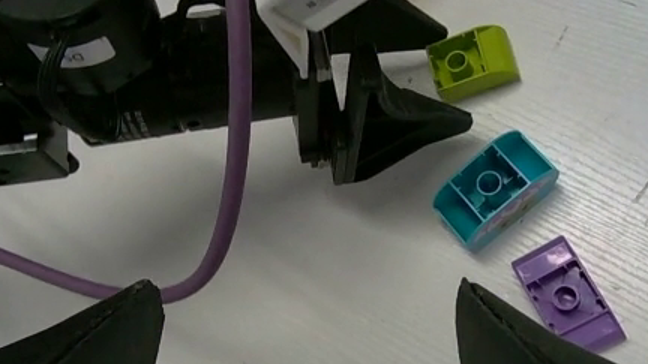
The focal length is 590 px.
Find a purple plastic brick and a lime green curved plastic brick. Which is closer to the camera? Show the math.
Purple plastic brick: at (567, 300), depth: about 30.5 cm
Lime green curved plastic brick: at (471, 63), depth: about 35.4 cm
Comparison: 30.5 < 35.4
Closer: purple plastic brick
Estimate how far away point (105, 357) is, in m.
0.113
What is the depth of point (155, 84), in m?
0.265
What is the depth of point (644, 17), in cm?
33.1
